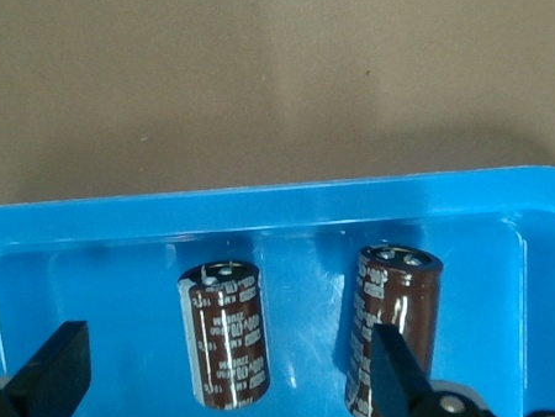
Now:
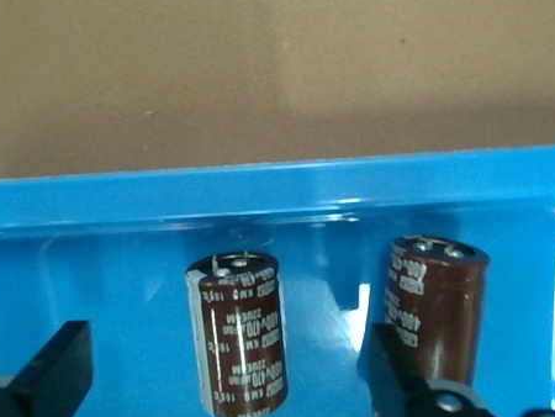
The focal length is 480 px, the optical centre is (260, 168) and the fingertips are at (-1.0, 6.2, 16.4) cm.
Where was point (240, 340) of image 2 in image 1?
[226, 339]
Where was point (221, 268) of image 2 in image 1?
[209, 276]
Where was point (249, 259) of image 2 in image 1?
[234, 268]
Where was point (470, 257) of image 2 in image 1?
[426, 264]
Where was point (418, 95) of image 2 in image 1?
[383, 120]
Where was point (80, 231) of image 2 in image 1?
[85, 244]
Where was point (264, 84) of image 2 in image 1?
[245, 112]
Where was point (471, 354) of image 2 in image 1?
[428, 349]
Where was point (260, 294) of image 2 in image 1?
[242, 299]
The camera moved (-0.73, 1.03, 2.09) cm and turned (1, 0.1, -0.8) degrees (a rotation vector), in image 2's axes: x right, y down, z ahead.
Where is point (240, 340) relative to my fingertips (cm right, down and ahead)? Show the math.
Same point in image 1: (226, 339)
Lens distortion: small
With the camera's turn undone = (226, 339) rotated by (-1, -0.1, 0.8) degrees = (222, 348)
Parallax in x = 222 − 240 = -18 px
Pixels from centre = 222 − 260 = -38 px
Depth = (focal length × move right − pixels from centre × move ahead) ÷ parallax = (480 × (-0.73) − (-38) × 2.09) ÷ (-18) = (-350.4 − (-79.42)) ÷ (-18) = -270.98 ÷ (-18) = 15.1 cm
Right of the camera = (x − centre x) × depth ÷ focal length = (240 − 260) × 15.1 ÷ 480 = -0.6 cm
Down from the camera = (y − centre y) × depth ÷ focal length = (340 − 168) × 15.1 ÷ 480 = 5.4 cm
From the fingertips = (right, down, depth) − fingertips = (-0.6, 5.4, 15.1) − (-1.0, 6.2, 16.4) = (0.4, -0.8, -1.3) cm
Would closing now pinch that exact spot? yes
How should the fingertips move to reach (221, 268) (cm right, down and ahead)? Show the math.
Same point in image 1: (209, 276)
Lens distortion: small
With the camera's turn undone = (209, 276) rotated by (-1, -0.1, 0.8) degrees = (206, 284)
Parallax in y = 284 − 268 = 16 px
Pixels from centre = 284 − 168 = 116 px
Depth = (focal length × move down − pixels from centre × move ahead) ÷ parallax = (480 × 1.03 − 116 × 2.09) ÷ 16 = (494.4 − 242.44) ÷ 16 = 251.96 ÷ 16 = 15.7 cm
Right of the camera = (x − centre x) × depth ÷ focal length = (221 − 260) × 15.7 ÷ 480 = -1.3 cm
Down from the camera = (y − centre y) × depth ÷ focal length = (268 − 168) × 15.7 ÷ 480 = 3.3 cm
From the fingertips = (right, down, depth) − fingertips = (-1.3, 3.3, 15.7) − (-1.0, 6.2, 16.4) = (-0.3, -2.9, -0.7) cm
Would closing now pinch that exact spot? no
